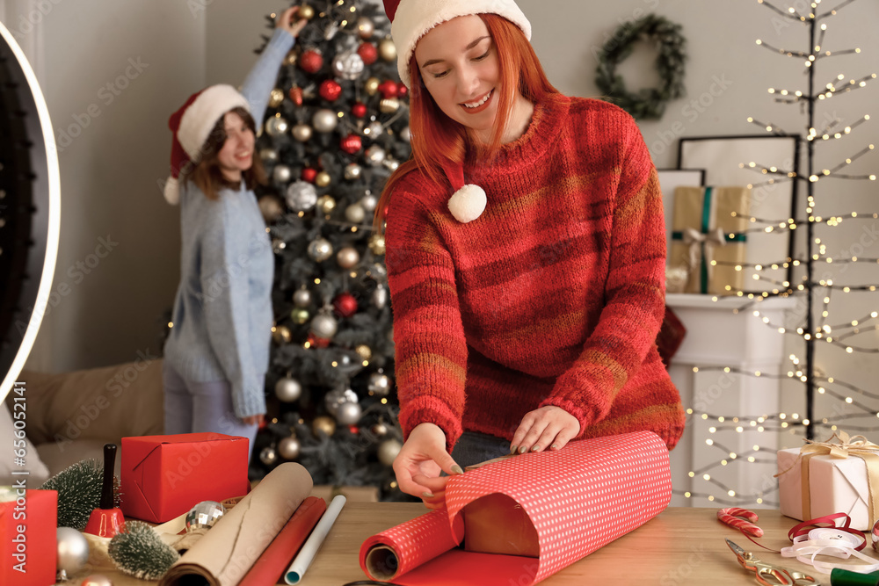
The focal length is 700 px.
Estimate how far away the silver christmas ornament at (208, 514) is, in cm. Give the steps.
Opposite edges: (185, 518), (226, 511)
True size ≈ 4.3 cm
Apparent size = √((226 - 185)² + (518 - 511)²) = 42 px
Distance = focal length × true size / apparent size = 700 × 4.3 / 42 = 71.7 cm
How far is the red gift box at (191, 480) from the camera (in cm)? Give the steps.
Opposite edges: (121, 481), (249, 481)
True size ≈ 14.9 cm
Apparent size = 249 - 121 = 128 px
Distance = focal length × true size / apparent size = 700 × 14.9 / 128 = 81.5 cm
